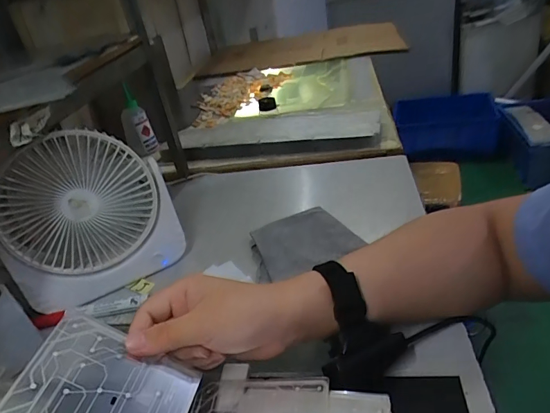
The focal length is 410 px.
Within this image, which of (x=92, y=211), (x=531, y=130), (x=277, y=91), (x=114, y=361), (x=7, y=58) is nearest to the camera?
(x=114, y=361)

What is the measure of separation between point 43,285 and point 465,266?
451 mm

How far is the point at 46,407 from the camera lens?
261 millimetres

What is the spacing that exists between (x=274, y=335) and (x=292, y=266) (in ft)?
0.536

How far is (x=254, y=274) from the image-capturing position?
49.0 centimetres

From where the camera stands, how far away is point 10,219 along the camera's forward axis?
43.3 centimetres

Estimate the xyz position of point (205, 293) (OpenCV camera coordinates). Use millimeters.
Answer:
(-54, 68, 320)

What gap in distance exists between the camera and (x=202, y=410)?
12.99 inches

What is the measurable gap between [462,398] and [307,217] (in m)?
0.293

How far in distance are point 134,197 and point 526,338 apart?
1051mm

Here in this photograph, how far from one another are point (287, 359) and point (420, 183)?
3.786 ft

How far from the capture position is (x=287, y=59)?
1782 mm

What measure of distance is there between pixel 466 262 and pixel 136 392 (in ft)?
0.973

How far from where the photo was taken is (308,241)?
0.522 metres

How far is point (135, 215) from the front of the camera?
48.5 centimetres

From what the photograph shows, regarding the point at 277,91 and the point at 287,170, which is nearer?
the point at 287,170

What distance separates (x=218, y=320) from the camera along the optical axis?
0.305m

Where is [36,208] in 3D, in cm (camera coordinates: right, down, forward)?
(-25.4, 0.2, 43.7)

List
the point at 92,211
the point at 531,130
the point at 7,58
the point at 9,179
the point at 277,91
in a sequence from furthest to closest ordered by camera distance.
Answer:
the point at 531,130
the point at 277,91
the point at 7,58
the point at 92,211
the point at 9,179

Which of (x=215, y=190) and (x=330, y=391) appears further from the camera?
(x=215, y=190)

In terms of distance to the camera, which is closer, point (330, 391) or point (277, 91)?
point (330, 391)

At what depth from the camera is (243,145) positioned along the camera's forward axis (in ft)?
2.631

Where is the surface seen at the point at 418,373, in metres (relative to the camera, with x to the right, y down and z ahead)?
(0.122, 0.142, 0.349)
